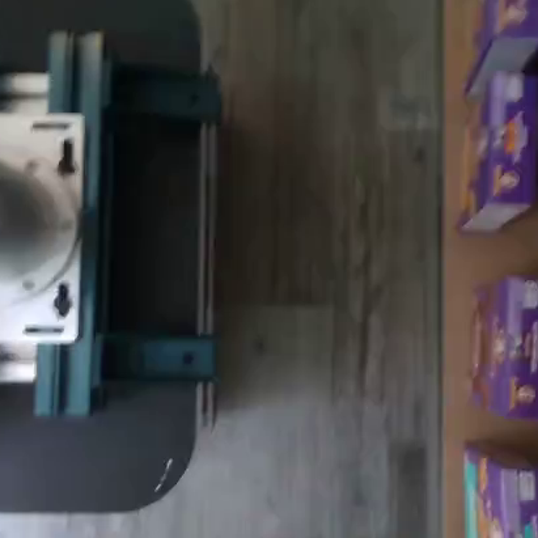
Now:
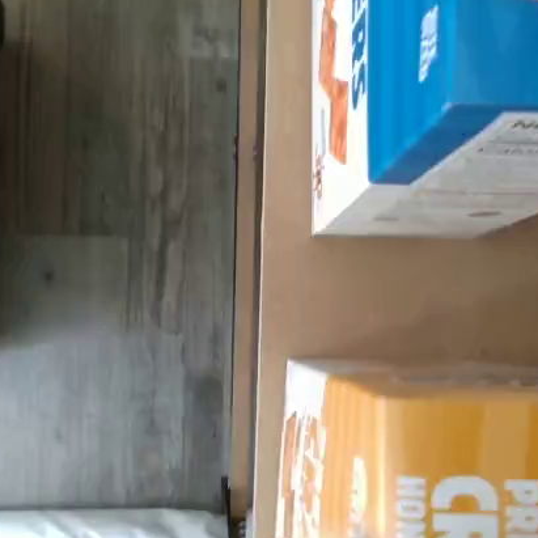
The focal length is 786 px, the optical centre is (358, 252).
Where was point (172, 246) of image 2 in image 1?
[373, 316]
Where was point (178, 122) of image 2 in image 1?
[378, 193]
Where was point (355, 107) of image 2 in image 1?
out of view
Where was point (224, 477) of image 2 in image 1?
out of view
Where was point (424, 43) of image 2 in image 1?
out of view
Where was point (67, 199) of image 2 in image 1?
[275, 271]
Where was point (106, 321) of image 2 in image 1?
[313, 390]
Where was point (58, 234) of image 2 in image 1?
[267, 306]
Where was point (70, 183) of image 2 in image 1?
[277, 256]
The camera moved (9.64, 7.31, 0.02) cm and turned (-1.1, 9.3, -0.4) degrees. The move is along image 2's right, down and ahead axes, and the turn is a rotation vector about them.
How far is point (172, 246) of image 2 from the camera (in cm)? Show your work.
Match in image 1: (373, 316)
Lens distortion: small
Without the rotation = (373, 316) rotated by (1.1, -9.3, 0.4) degrees = (244, 301)
Disparity in x = 244 - 172 = 72 px
Pixels from centre = 244 - 358 = -114 px
Depth = (focal length · move right - pixels from centre · move ahead) / disparity = (786 · 9.64 - (-114) · 0.02) / 72 = (7577.04 - (-2.28)) / 72 = 7579.32 / 72 = 105.3 cm
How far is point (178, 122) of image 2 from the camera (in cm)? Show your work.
Match in image 1: (378, 193)
Lens distortion: small
Without the rotation = (378, 193) rotated by (1.1, -9.3, 0.4) degrees = (250, 177)
Disparity in x = 250 - 178 = 72 px
Pixels from centre = 250 - 358 = -108 px
Depth = (focal length · move right - pixels from centre · move ahead) / disparity = (786 · 9.64 - (-108) · 0.02) / 72 = (7577.04 - (-2.16)) / 72 = 7579.2 / 72 = 105.3 cm
